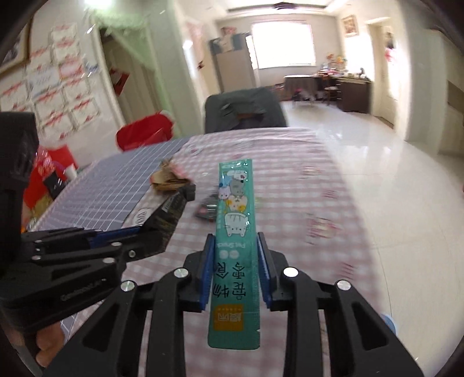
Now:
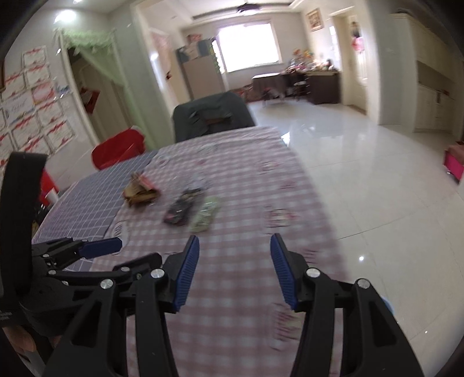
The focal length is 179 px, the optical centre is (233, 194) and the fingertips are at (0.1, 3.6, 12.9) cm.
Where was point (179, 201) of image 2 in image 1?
[214, 196]
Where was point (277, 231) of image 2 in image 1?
[318, 242]
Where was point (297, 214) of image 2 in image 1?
[338, 226]
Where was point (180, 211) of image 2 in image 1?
[214, 206]
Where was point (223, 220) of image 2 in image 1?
[263, 223]
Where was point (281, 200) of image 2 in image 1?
[322, 209]
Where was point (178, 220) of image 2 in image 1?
[212, 216]
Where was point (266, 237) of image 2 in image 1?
[308, 246]
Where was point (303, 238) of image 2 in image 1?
[343, 252]
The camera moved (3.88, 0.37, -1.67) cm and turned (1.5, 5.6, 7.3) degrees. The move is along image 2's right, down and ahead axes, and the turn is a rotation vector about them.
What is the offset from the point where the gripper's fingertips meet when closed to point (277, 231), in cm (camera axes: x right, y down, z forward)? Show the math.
In image 1: (318, 242)
Lens distortion: too large to triangulate
Estimated depth ≈ 24.0 cm
Right of the camera ≈ 6.1 cm
Down from the camera ≈ 5.2 cm
Offset = (right, down, depth) − fingertips = (6.1, 5.2, 24.0) − (0.1, 3.6, 12.9) = (6.0, 1.6, 11.1) cm
If I closed now, would that point be between the fingertips? no
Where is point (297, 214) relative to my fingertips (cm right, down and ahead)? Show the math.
In image 1: (338, 226)
Lens distortion: too large to triangulate
Estimated depth ≈ 25.4 cm
Right of the camera ≈ 9.5 cm
Down from the camera ≈ 3.0 cm
Offset = (right, down, depth) − fingertips = (9.5, 3.0, 25.4) − (0.1, 3.6, 12.9) = (9.4, -0.6, 12.5) cm
If I closed now, would that point be between the fingertips? no
